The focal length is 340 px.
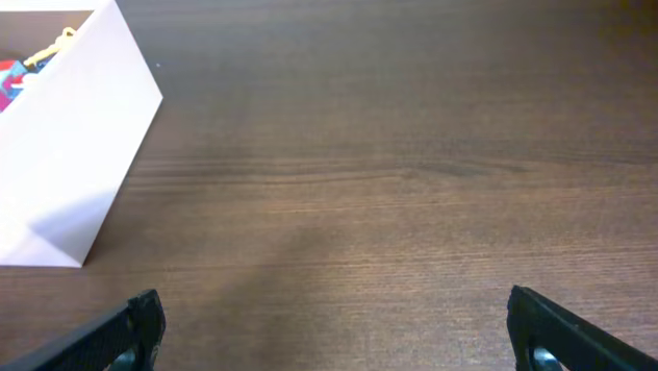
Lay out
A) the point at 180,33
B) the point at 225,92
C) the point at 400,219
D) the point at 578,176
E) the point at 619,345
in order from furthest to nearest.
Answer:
the point at 180,33 → the point at 225,92 → the point at 578,176 → the point at 400,219 → the point at 619,345

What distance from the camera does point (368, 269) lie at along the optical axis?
0.235 metres

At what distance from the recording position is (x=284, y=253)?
9.56 inches

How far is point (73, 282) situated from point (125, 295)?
0.134ft

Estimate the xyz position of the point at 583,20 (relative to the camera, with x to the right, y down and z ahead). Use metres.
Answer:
(0.329, -0.214, 0.435)

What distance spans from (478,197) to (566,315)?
8.17 inches

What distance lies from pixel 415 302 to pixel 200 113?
264 mm

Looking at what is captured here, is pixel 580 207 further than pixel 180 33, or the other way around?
pixel 180 33

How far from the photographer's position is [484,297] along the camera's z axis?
0.727ft

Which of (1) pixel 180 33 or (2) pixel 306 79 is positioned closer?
(2) pixel 306 79

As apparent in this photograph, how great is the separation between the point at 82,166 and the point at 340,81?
0.247m

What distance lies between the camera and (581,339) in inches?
2.59

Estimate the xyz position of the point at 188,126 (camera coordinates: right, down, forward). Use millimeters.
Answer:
(-135, -57, 324)

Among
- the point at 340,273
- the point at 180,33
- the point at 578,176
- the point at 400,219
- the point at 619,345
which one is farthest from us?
the point at 180,33

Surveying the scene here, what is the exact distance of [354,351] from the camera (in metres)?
0.203

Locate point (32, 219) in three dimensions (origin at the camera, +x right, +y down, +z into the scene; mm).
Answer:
(-175, 20, 197)

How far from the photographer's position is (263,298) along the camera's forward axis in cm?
22.4

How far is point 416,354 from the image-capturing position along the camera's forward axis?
0.662 feet

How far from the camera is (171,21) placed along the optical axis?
1.476ft

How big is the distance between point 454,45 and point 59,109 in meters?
0.394

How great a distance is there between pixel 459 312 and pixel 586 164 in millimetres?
185

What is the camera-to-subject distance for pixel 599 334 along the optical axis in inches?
2.62

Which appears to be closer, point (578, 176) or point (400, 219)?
point (400, 219)
